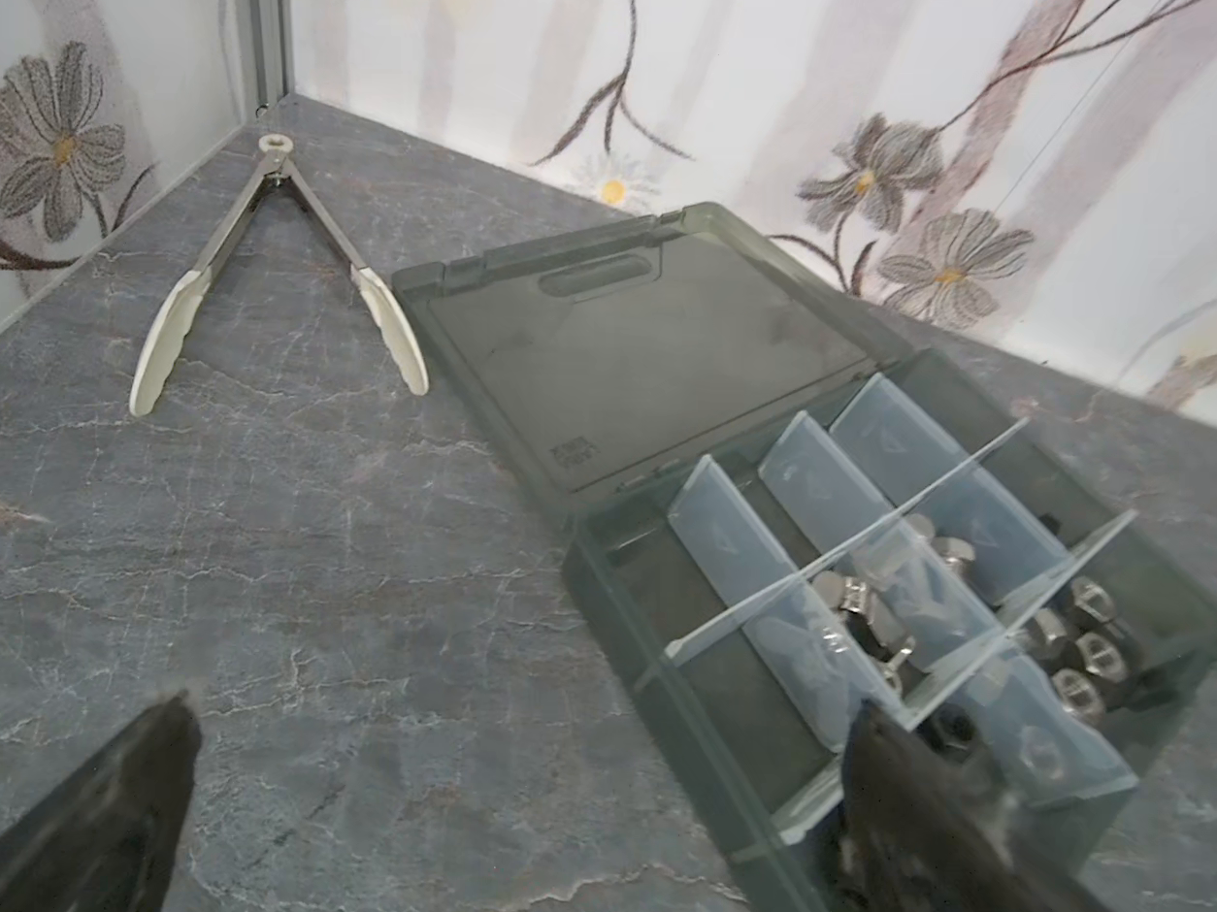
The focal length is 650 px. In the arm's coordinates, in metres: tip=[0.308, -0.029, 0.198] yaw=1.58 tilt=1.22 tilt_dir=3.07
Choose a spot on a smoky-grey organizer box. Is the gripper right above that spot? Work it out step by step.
Smoky-grey organizer box: at (706, 409)
Going straight down, the gripper lands at: (391, 901)
Offset right in the picture ≈ 0.168 m
Offset up in the picture ≈ 0.231 m
Picture right, in the arm's axes = (cos(yaw), sin(yaw)) = (cos(1.58), sin(1.58)) = (-0.009, 1.000)
Picture up, in the arm's axes = (-sin(yaw), cos(yaw)) = (-1.000, -0.009)
Move = offset right × picture right + offset up × picture up = 0.168 × (-0.009, 1.000) + 0.231 × (-1.000, -0.009) = (-0.233, 0.166) m
New position = tip + move = (0.308, -0.029) + (-0.233, 0.166) = (0.075, 0.137) m
Distance to move = √((-0.233)² + 0.166²) = 0.286 m
Lined up (within 0.02 m)? 0.286 ≥ 0.02, so no
